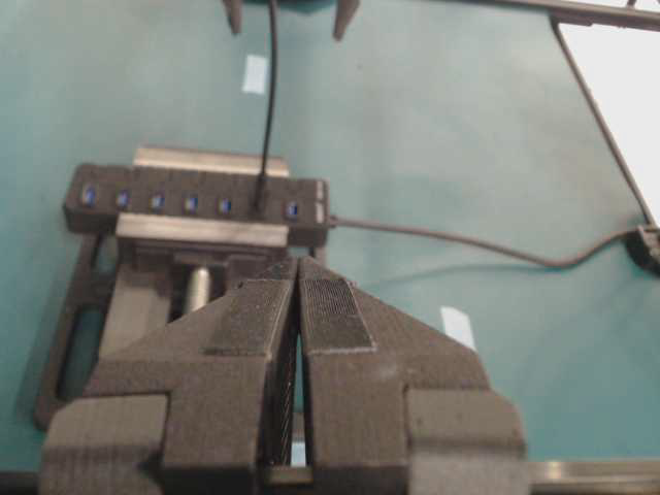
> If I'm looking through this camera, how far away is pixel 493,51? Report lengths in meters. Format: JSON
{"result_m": 0.658}
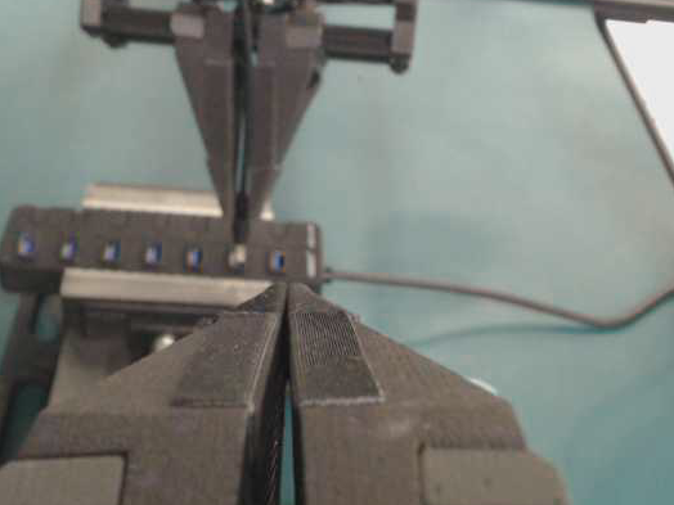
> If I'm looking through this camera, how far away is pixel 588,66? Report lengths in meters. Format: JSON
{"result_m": 0.677}
